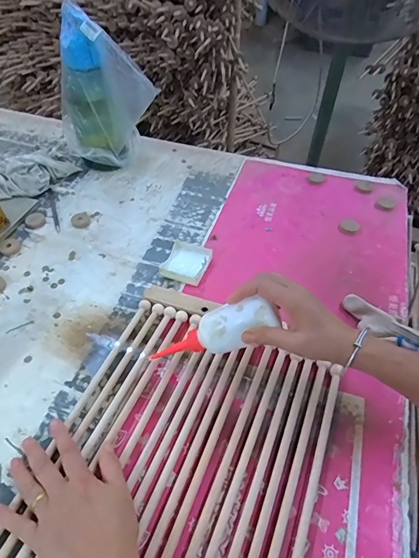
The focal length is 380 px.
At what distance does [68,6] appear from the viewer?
644 millimetres

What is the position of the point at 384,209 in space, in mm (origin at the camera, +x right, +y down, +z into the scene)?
(343, -137, 737)

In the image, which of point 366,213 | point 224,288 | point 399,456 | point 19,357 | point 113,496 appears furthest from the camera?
point 366,213

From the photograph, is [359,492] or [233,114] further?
[233,114]

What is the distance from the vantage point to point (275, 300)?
1.420 feet

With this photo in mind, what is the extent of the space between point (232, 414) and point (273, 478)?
0.09m

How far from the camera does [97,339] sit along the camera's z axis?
0.56 metres

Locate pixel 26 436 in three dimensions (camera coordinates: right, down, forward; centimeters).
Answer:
(-22.6, 19.5, 46.6)

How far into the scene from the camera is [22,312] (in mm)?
587

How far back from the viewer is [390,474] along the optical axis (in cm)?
43.6

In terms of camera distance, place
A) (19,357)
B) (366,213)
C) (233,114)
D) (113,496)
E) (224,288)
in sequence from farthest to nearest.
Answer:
1. (233,114)
2. (366,213)
3. (224,288)
4. (19,357)
5. (113,496)

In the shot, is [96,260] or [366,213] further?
[366,213]

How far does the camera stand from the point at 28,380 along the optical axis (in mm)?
513

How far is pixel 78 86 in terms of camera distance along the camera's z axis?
69.7 centimetres

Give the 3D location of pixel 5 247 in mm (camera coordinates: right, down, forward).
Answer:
(-363, -56, 671)

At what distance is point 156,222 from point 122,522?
1.648 ft

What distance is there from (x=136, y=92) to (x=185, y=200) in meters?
0.22

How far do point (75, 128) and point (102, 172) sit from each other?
0.10 meters

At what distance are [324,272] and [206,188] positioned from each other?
0.31m

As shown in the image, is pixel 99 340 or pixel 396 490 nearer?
pixel 396 490

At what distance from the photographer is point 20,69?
127.9 centimetres

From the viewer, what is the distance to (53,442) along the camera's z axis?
446 mm

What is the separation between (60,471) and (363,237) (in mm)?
605
